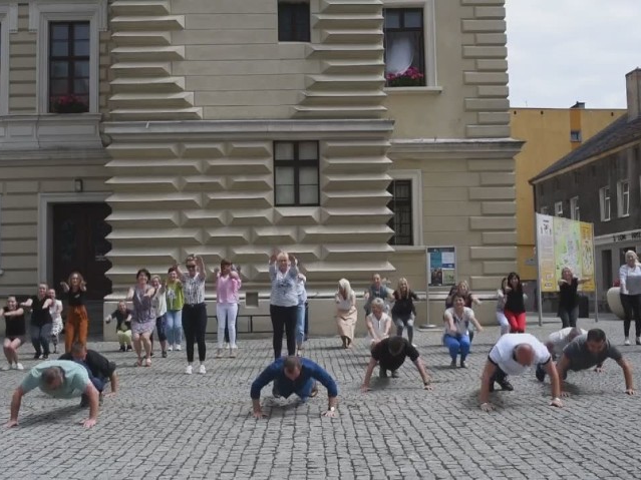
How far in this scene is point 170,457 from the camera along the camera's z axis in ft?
26.3

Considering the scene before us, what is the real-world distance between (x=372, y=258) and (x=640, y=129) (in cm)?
2972

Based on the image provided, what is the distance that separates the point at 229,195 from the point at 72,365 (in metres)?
10.4

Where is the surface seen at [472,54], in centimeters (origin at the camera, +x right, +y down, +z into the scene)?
(398, -485, 2270)

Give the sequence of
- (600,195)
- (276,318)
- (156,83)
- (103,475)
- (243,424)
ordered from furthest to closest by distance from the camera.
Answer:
(600,195) → (156,83) → (276,318) → (243,424) → (103,475)

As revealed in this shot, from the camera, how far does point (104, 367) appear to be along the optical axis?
35.9 feet

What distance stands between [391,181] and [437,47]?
3.89 metres

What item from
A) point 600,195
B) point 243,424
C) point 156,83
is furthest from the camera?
point 600,195

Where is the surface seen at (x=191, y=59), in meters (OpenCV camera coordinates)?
(-3.05, -4.25, 20.34)

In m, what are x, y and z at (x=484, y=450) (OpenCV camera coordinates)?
(1.51, 1.95, 8.05)

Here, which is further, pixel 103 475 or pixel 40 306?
pixel 40 306

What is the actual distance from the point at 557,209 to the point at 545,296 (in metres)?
13.2

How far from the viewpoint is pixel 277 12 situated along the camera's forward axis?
20.6m

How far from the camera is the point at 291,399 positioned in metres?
10.9

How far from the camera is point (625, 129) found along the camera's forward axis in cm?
4795

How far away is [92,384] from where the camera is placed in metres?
10.2

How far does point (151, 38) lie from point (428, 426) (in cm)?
1386

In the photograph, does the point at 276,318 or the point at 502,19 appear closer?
the point at 276,318

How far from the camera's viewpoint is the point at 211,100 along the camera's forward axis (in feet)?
66.7

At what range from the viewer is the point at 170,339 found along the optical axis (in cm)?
1719

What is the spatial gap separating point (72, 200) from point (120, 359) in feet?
26.3

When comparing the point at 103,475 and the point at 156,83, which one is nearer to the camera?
the point at 103,475

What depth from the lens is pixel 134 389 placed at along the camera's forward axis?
12.3 meters
